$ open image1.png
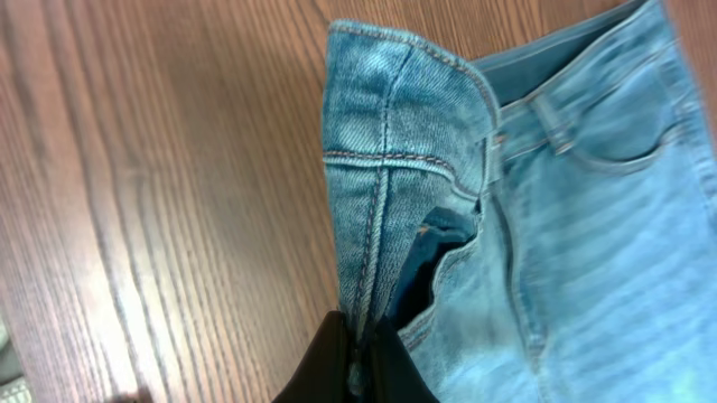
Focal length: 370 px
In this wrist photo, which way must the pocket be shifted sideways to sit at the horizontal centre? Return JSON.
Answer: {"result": "left"}
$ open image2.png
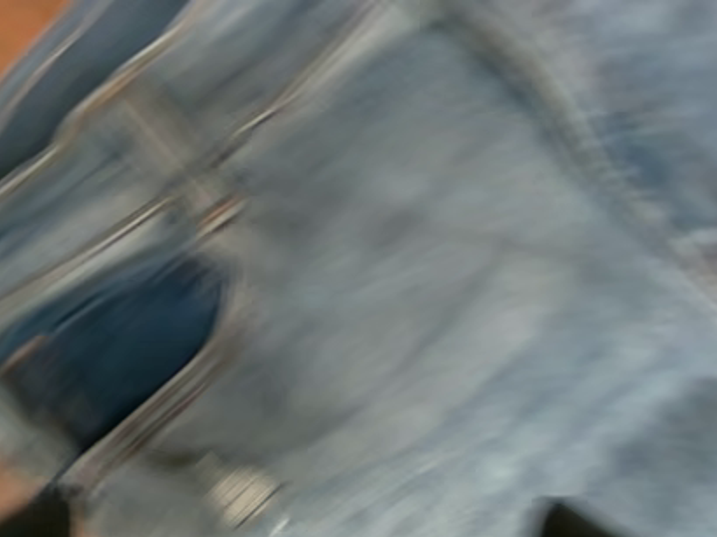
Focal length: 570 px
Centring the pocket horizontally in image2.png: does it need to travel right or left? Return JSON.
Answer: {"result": "right"}
